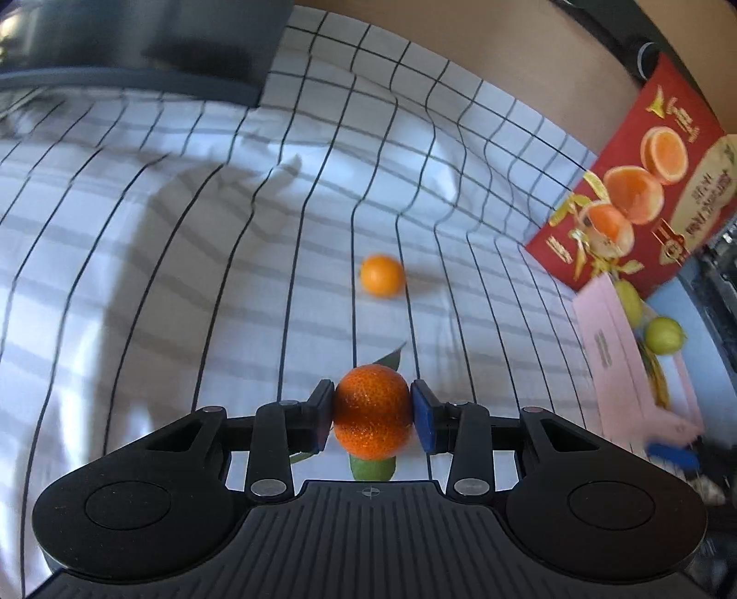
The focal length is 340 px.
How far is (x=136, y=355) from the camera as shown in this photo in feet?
0.502

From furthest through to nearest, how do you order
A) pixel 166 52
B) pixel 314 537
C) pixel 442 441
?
pixel 166 52, pixel 442 441, pixel 314 537

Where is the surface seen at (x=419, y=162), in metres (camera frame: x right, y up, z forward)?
(0.050, 0.143, 0.325)

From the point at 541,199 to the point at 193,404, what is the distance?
0.472 m

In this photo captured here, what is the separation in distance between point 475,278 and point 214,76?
0.296 metres

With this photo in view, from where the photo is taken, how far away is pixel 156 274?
0.572 ft

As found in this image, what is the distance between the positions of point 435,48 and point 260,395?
0.364m

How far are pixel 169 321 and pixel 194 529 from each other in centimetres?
15.7

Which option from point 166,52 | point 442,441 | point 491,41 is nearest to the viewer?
point 442,441

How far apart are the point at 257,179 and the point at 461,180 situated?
8.23 inches

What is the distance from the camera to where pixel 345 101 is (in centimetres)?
28.9

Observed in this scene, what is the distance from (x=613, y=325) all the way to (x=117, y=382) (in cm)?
44.3

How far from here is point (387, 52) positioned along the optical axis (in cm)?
29.1

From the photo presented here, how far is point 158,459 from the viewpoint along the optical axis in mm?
63

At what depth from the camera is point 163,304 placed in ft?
0.576

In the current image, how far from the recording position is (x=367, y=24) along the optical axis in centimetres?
26.5

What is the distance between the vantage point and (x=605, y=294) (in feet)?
1.139

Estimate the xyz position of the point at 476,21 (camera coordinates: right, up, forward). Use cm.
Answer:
(11.3, 29.9, 26.0)

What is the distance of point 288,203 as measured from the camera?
11.34 inches

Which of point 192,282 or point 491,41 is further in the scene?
point 491,41

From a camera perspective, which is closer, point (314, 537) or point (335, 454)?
point (314, 537)

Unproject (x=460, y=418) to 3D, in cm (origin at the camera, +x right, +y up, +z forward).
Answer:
(2.6, -3.2, 9.1)
